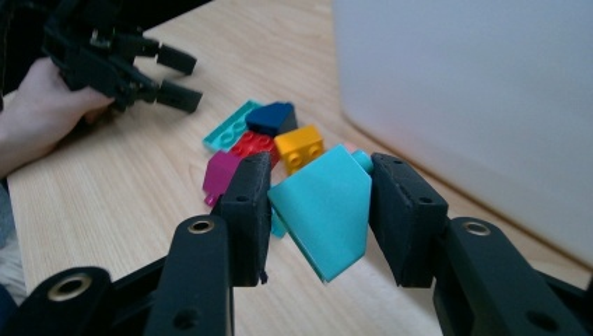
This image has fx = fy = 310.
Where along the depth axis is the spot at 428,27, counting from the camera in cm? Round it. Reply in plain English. I'd estimate 14cm.
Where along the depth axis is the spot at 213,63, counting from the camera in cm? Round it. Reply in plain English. I'd estimate 38cm.
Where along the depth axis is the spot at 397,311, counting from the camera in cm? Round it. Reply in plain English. I'd estimate 17cm.
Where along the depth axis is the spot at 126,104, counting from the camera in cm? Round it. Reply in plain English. I'd estimate 26cm.
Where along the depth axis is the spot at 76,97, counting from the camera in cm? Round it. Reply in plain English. I'd estimate 27cm.
